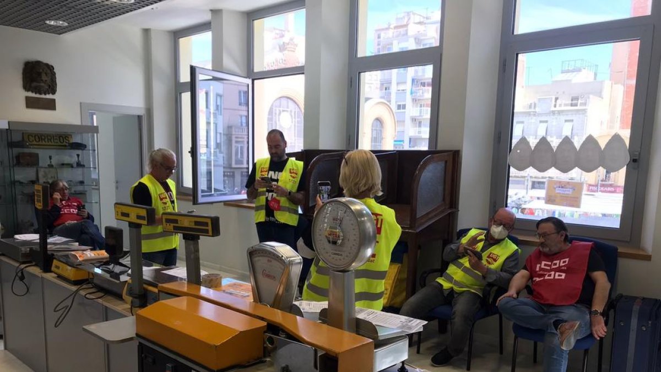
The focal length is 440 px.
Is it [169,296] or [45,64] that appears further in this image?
[45,64]

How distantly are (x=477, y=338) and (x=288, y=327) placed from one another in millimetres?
2733

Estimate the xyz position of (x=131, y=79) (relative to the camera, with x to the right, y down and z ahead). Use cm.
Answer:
(-266, -142, 582)

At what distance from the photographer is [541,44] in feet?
11.1

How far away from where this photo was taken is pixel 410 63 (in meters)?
3.97

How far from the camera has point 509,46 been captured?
353cm

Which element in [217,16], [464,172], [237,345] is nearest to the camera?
[237,345]

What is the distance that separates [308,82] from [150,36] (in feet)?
9.46

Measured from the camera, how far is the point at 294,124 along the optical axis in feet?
16.8

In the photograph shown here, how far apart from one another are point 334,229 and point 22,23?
15.8 feet

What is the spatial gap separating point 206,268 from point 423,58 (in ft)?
11.6

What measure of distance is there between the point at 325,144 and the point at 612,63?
7.99ft

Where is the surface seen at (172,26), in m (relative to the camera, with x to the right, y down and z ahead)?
(-2.09, -2.11, 5.77)

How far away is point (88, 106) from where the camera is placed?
211 inches

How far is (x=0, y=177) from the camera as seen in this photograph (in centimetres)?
439

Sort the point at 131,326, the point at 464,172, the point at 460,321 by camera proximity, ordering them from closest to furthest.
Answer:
the point at 131,326 → the point at 460,321 → the point at 464,172

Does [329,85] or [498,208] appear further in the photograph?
[329,85]

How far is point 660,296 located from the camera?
2.80 m

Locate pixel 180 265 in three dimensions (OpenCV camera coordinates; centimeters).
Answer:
(-189, 100, 550)

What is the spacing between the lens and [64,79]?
16.9 feet

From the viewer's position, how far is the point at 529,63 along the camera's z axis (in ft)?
11.5

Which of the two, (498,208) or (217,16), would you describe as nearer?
(498,208)

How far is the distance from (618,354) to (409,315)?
1.24 m
